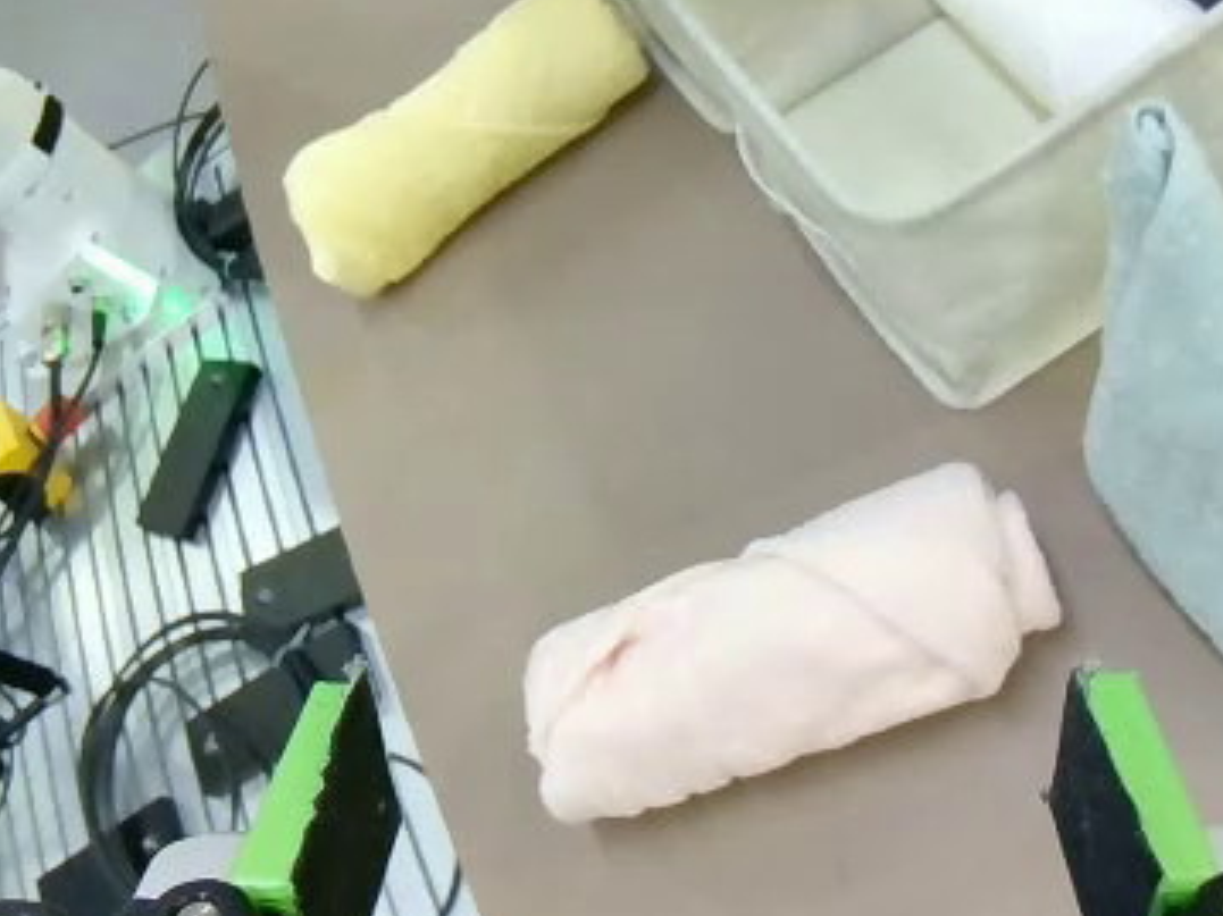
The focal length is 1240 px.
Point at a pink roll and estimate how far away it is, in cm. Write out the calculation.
Position in the image: (880, 614)
Edges: (529, 739), (1041, 553)
Apparent size = √((1041 - 529)² + (739 - 553)²) = 545 px
True size ≈ 21.3 cm
Distance = focal length × true size / apparent size = 1240 × 21.3 / 545 = 48.5 cm
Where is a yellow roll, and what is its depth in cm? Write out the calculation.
Position in the image: (379, 188)
Edges: (306, 246), (622, 27)
Apparent size = √((622 - 306)² + (246 - 27)²) = 384 px
True size ≈ 21.7 cm
Distance = focal length × true size / apparent size = 1240 × 21.7 / 384 = 70.1 cm
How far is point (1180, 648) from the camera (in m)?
0.464
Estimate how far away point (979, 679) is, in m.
0.448
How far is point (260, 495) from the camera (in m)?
0.890
